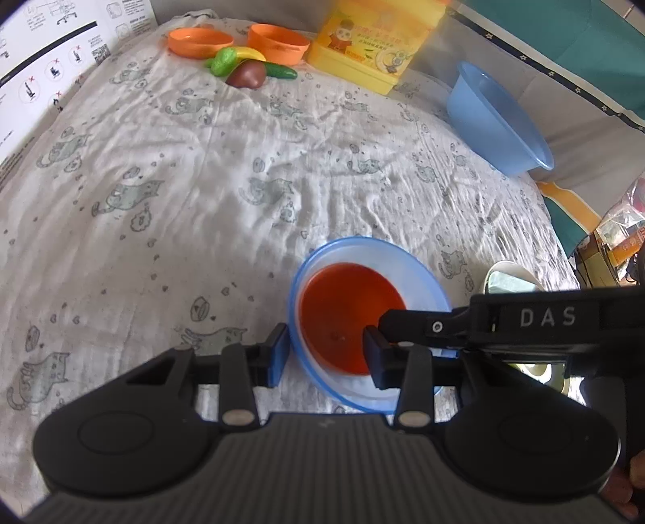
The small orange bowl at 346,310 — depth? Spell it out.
sixteen centimetres
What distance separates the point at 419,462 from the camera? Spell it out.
five centimetres
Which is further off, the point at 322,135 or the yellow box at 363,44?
the yellow box at 363,44
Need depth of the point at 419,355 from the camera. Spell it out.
nine centimetres
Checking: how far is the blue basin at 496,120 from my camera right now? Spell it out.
thirty-eight centimetres
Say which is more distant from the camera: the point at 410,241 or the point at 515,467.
the point at 410,241
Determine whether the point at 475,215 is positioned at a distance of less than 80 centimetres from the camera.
yep
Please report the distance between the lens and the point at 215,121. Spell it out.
twenty-five centimetres
